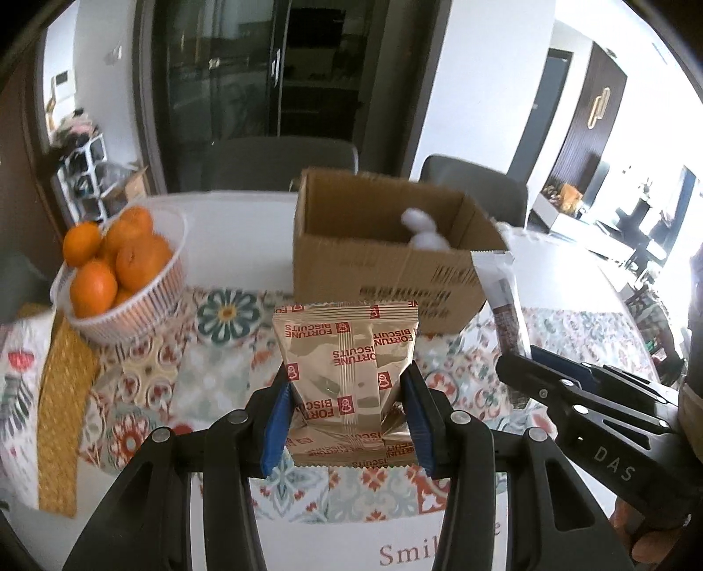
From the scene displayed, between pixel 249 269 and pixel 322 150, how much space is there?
328mm

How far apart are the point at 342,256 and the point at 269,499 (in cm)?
25.2

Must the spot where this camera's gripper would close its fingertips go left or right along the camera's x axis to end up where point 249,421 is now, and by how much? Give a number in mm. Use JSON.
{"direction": "left", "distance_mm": 32}

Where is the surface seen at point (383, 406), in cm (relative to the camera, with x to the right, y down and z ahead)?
(1.4, 4.3, 10.2)

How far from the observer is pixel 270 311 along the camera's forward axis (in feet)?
1.167

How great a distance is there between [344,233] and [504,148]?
55.74 inches

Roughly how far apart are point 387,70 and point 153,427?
5.495ft

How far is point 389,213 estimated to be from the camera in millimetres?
371

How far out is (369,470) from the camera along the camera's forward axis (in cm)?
24.0

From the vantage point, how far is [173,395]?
0.256m

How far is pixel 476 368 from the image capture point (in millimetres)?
336

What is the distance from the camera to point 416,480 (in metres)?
0.235

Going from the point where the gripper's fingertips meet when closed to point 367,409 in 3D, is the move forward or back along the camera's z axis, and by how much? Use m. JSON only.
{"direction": "back", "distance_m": 0.030}

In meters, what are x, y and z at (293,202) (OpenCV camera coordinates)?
(-0.117, -0.205, 0.544)

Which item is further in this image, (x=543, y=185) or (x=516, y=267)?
(x=543, y=185)

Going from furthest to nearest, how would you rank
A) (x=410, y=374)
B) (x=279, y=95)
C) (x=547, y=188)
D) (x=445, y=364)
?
1. (x=547, y=188)
2. (x=279, y=95)
3. (x=445, y=364)
4. (x=410, y=374)

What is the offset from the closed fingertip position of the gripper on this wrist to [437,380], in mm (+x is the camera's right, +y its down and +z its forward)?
(113, 69, 188)

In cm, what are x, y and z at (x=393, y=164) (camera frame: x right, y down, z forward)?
(27.1, -80.8, 147.5)

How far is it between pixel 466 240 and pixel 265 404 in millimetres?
356

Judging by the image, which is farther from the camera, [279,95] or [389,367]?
[279,95]

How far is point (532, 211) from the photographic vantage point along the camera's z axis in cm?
227.8

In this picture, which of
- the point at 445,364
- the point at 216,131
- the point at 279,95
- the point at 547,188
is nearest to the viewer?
the point at 445,364

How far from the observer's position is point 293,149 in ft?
1.733

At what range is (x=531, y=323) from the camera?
1.336 feet

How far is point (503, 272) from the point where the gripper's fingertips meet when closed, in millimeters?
108

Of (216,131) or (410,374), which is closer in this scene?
(410,374)

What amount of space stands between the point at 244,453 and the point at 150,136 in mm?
1767
